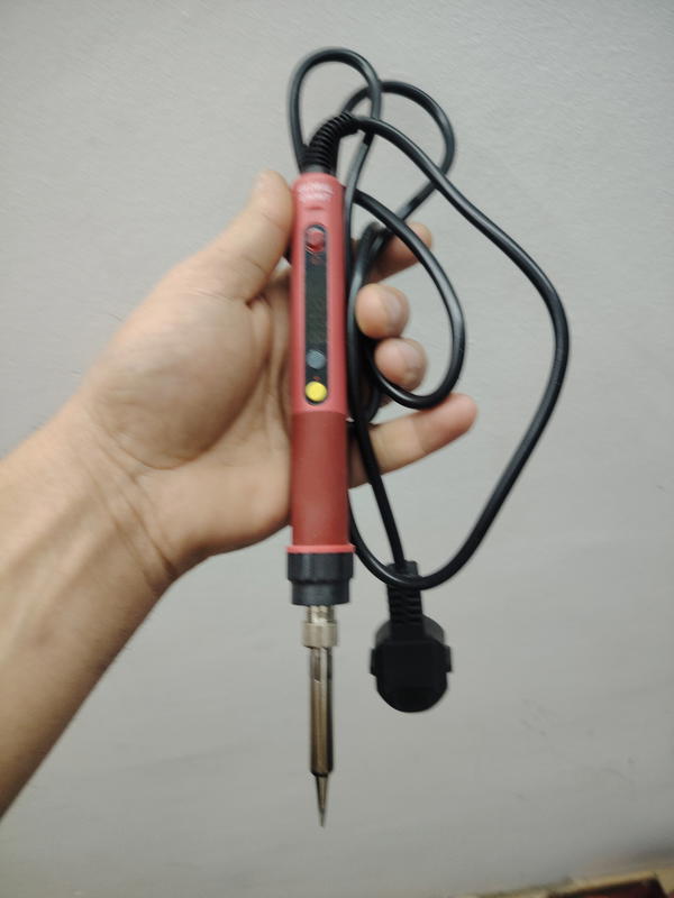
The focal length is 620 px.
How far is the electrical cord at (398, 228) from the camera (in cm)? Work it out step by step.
Edge pixels: (346, 48), (433, 590)
True span across the view ≈ 23.1 cm
Span in the image = √((433 − 346)² + (590 − 48)²) = 549 px
Distance = focal length × true span ÷ span in the image = 620 × 23.1 ÷ 549 = 26.1 cm
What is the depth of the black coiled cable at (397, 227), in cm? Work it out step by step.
Edge pixels: (346, 47), (429, 591)
True span across the view ≈ 23.1 cm
Span in the image = √((429 − 346)² + (591 − 47)²) = 550 px
Distance = focal length × true span ÷ span in the image = 620 × 23.1 ÷ 550 = 26.0 cm
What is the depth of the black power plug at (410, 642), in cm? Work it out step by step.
Edge pixels: (410, 590), (410, 713)
True span across the view ≈ 5.9 cm
Span in the image = 713 − 590 = 123 px
Distance = focal length × true span ÷ span in the image = 620 × 5.9 ÷ 123 = 29.7 cm
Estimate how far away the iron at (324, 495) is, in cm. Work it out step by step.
Edge pixels: (320, 173), (320, 821)
True span across the view ≈ 22.6 cm
Span in the image = 821 − 173 = 648 px
Distance = focal length × true span ÷ span in the image = 620 × 22.6 ÷ 648 = 21.6 cm
